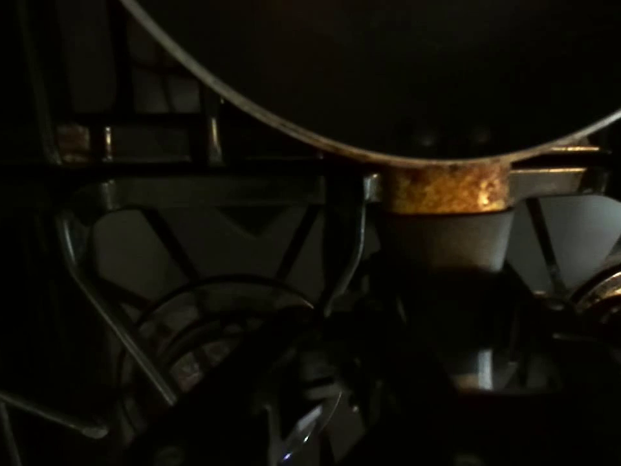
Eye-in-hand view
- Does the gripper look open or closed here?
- Too dark to tell
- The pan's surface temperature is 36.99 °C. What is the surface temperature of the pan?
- 36.99 °C
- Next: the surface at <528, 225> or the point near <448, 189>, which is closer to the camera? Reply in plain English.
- The point near <448, 189> is nearer the lens.
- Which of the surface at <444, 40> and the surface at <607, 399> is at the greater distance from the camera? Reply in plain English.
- Farther: the surface at <444, 40>
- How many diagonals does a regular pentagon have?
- A regular pentagon has five diagonals.
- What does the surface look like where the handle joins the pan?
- Mottled, stained golden-brown
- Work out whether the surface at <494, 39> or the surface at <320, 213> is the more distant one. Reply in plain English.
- The surface at <320, 213> is more distant.
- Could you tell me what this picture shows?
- A dimly lit view from above of a dark pan with a stained handle joint, resting on a stovetop with metal grates and burners.
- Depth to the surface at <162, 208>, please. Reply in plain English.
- It's roughly 19.5 cm from the lens.
